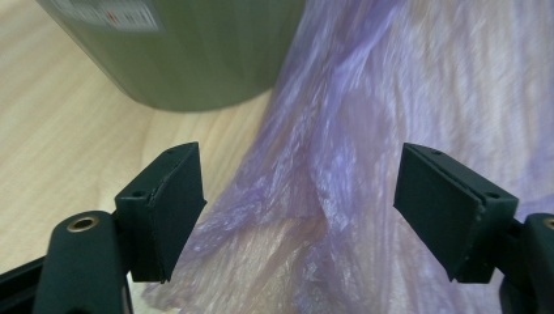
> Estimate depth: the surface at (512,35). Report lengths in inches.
The camera depth at the surface at (512,35) is 8.5 inches.
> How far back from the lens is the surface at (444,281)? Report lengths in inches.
The camera sees the surface at (444,281) at a depth of 5.4 inches.
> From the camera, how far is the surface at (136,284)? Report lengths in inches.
In this image, the depth of the surface at (136,284) is roughly 5.6 inches.
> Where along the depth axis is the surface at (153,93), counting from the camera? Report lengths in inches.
Relative to the camera, the surface at (153,93) sits at a depth of 6.9 inches.
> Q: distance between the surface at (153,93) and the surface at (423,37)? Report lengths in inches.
From the surface at (153,93) to the surface at (423,37) it is 8.0 inches.
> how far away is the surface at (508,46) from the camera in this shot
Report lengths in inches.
Looking through the camera, the surface at (508,46) is about 8.3 inches away.
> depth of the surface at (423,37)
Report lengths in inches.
The distance from the camera to the surface at (423,37) is 8.6 inches.
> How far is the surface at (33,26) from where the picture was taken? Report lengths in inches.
The range from the camera to the surface at (33,26) is 9.6 inches.
